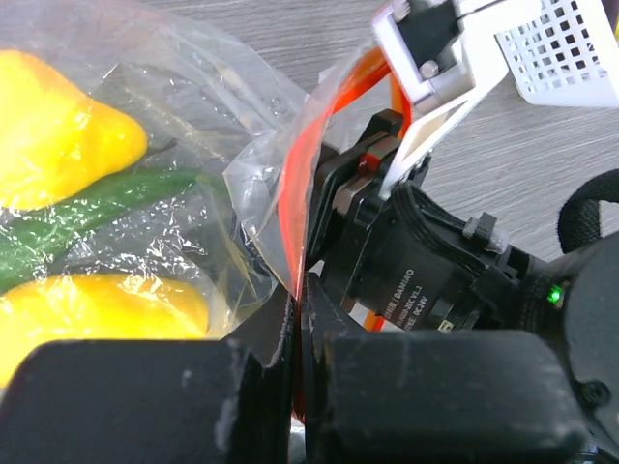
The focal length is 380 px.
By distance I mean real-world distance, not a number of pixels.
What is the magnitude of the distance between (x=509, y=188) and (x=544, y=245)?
7.6 centimetres

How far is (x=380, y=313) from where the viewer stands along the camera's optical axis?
163mm

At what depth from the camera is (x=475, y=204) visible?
34.7 cm

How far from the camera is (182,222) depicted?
10.28 inches

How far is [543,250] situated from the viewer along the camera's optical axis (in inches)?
15.08

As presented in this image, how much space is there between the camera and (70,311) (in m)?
0.224

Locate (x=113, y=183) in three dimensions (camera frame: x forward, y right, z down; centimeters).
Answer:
(24.5, -12.8, -3.3)

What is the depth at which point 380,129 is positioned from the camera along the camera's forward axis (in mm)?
185

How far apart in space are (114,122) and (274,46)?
0.122 metres

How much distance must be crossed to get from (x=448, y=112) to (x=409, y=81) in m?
0.018

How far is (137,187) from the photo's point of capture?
0.822 feet

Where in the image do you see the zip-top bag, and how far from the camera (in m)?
[228,117], 0.267 m

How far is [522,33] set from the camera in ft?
1.025

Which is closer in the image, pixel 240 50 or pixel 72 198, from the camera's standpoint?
pixel 72 198

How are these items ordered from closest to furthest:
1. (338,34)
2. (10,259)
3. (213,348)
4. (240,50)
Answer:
(213,348) → (10,259) → (240,50) → (338,34)

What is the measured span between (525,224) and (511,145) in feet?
0.260

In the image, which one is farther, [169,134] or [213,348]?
[169,134]

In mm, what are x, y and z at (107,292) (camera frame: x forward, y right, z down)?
(233, -125, 36)
